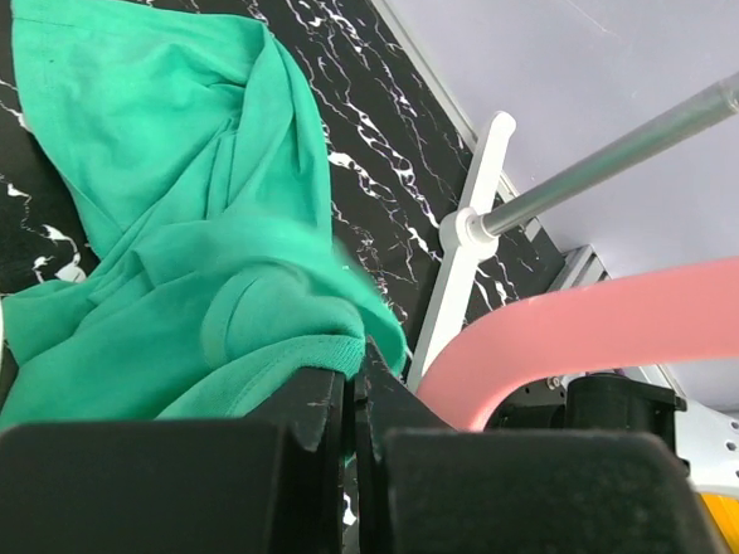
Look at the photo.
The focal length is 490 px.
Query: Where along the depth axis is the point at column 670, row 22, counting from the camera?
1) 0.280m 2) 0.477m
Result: 2
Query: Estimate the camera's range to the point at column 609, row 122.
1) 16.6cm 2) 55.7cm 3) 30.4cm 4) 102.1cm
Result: 2
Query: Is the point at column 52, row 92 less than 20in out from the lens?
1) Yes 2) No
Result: 1
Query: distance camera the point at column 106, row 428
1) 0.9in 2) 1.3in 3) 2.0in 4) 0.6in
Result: 2
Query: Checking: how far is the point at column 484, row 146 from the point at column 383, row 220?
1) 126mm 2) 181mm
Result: 2
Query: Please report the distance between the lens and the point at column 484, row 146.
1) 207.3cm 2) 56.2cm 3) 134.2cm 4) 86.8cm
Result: 2
